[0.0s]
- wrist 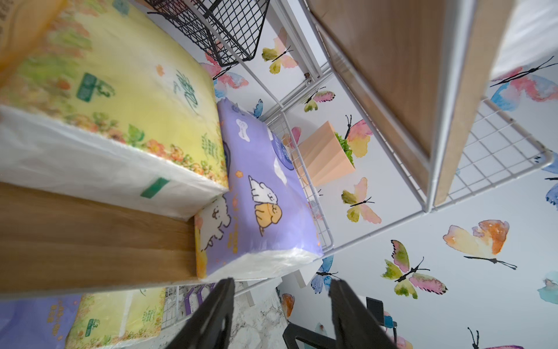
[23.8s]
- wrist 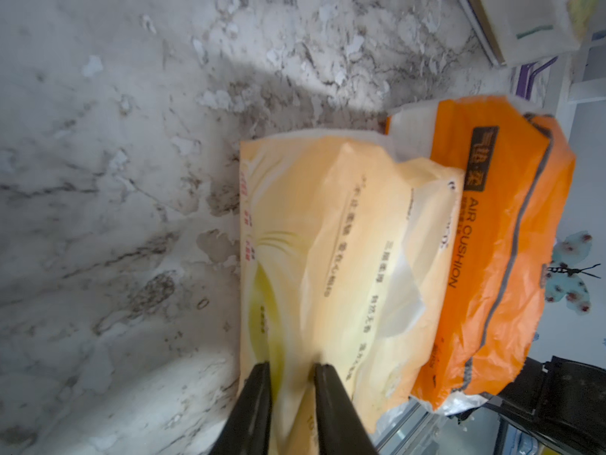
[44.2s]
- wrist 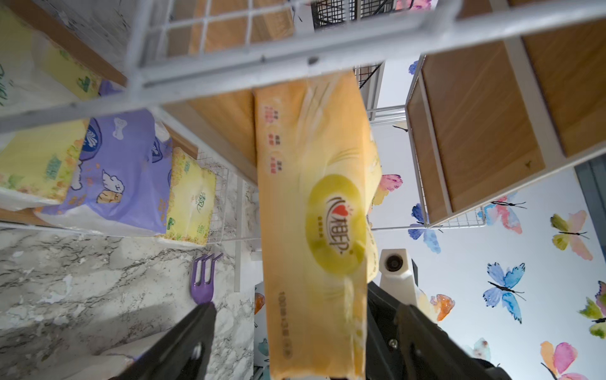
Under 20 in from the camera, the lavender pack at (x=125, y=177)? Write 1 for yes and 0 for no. 1
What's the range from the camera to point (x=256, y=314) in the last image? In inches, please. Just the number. 27.1
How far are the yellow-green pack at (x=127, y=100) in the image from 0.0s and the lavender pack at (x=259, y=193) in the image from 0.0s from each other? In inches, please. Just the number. 3.3
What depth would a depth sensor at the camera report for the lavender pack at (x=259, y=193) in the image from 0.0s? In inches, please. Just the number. 5.3
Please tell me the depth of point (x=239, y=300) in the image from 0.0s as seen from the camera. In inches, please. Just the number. 18.5
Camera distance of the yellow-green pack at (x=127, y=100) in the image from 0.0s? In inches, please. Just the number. 3.6
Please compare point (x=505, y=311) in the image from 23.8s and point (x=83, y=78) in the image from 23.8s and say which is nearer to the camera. point (x=83, y=78) in the image from 23.8s
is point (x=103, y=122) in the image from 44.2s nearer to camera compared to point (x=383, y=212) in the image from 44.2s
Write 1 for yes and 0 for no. 1
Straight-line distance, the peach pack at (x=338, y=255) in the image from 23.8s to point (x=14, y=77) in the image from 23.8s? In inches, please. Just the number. 3.6
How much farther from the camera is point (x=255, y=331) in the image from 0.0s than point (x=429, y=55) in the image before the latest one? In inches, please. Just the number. 11.3
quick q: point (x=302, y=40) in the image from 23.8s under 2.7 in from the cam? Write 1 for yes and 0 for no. 0
